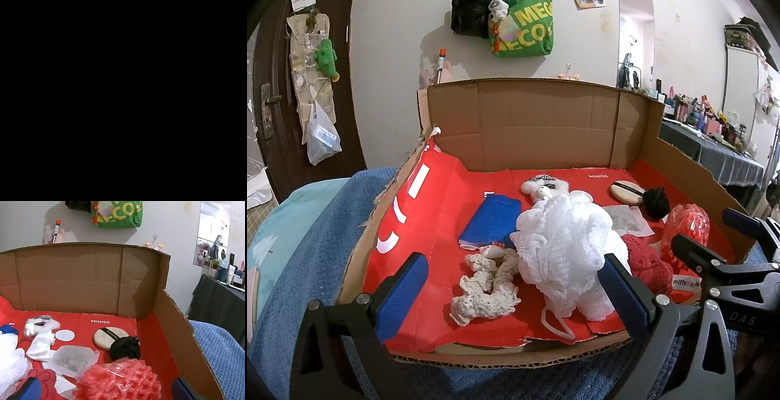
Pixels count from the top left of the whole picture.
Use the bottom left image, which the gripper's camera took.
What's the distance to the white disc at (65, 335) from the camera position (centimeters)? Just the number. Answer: 23.5
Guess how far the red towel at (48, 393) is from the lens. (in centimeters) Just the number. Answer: 10.9
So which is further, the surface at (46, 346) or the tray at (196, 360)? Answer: surface at (46, 346)
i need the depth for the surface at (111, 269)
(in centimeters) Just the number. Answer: 27.9
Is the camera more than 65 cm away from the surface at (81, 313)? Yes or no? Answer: no
